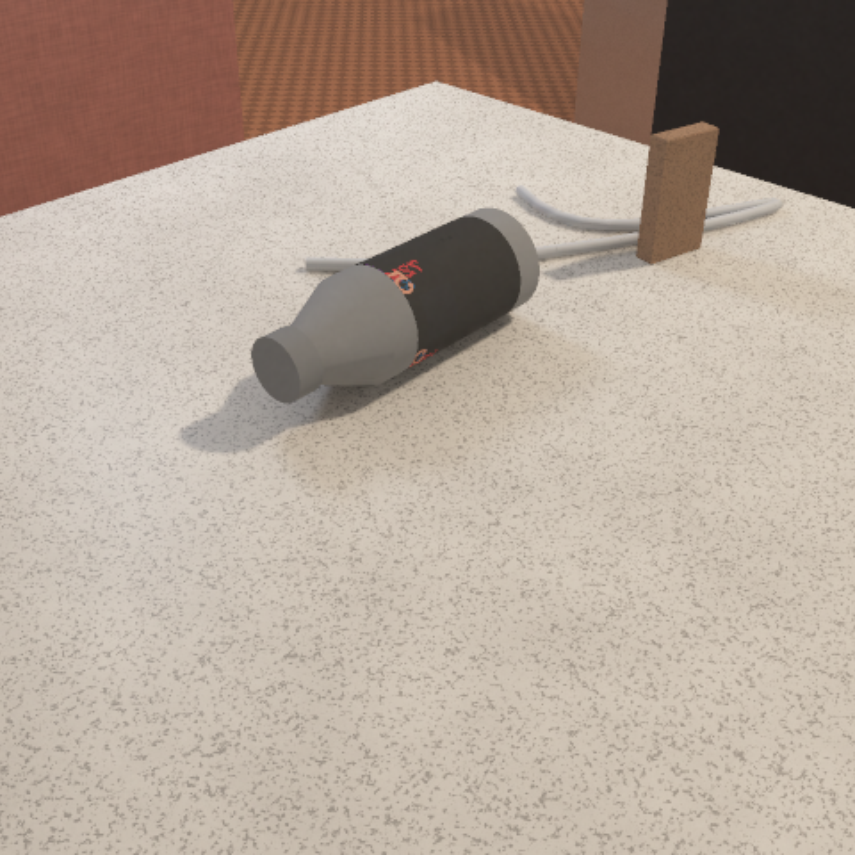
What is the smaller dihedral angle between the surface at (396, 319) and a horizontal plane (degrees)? 61
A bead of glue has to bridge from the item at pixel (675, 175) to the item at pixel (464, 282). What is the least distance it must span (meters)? 0.095
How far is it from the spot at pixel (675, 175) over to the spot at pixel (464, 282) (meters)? 0.158
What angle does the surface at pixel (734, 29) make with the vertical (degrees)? 0
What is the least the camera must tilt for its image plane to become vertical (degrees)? 34
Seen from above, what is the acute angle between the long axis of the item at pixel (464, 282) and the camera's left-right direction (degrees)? 48
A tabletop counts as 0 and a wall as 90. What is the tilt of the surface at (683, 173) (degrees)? 90
